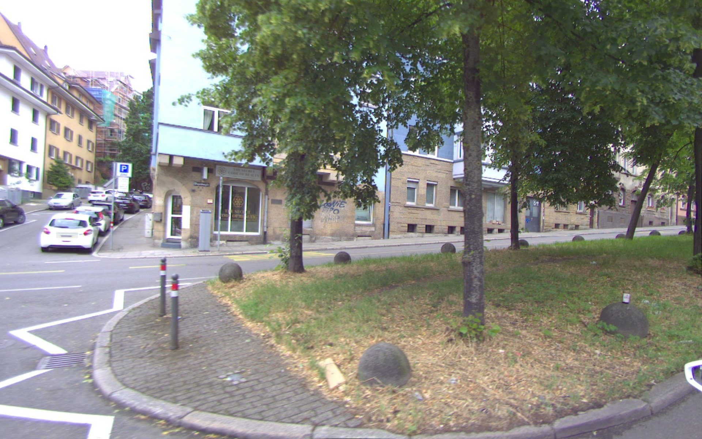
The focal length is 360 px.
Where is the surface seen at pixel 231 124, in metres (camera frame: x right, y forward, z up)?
(-2.00, 5.87, 1.53)

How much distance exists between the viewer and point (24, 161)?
39.2 metres

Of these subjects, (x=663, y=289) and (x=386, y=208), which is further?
(x=386, y=208)

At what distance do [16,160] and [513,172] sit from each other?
159ft

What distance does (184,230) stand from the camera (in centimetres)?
1618

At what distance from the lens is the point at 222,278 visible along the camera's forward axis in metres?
7.28

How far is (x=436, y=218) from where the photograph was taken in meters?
24.1

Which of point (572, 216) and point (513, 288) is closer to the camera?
point (513, 288)

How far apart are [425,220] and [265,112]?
21.0 m

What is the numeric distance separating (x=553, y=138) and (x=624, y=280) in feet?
10.9

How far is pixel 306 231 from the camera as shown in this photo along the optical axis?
19.3m

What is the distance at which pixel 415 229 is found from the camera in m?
23.2

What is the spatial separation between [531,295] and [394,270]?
9.41 ft

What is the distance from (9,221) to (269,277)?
2293 centimetres

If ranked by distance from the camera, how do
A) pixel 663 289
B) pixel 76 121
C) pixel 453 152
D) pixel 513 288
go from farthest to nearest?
pixel 76 121
pixel 453 152
pixel 663 289
pixel 513 288

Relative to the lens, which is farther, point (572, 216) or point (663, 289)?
point (572, 216)

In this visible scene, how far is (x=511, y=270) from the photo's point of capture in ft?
25.3

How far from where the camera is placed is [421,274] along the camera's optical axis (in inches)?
289

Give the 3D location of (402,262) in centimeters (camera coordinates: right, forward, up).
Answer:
(125, 926, -99)

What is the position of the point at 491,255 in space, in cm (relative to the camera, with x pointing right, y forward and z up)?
(388, 1012, -90)

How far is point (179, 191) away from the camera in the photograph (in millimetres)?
16073

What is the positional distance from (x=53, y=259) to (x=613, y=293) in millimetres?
16684

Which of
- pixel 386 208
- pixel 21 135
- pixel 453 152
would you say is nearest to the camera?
pixel 386 208
